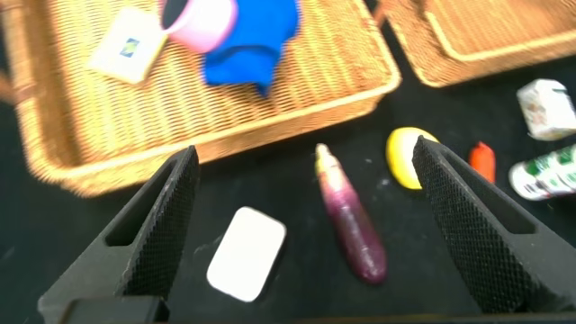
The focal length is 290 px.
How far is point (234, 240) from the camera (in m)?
0.311
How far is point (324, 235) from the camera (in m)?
0.352
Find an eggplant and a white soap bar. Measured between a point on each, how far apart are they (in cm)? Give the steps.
Eggplant: at (356, 234), depth ≈ 32.1 cm
White soap bar: at (253, 239), depth ≈ 31.6 cm
Gap across the image ≈ 11.4 cm
Depth gap = 32.1 − 31.6 = 0.5 cm
Straight-line distance = √(gap across the image² + depth gap²) = √(11.4² + 0.5²) = 11.4 cm
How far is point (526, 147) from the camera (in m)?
0.450
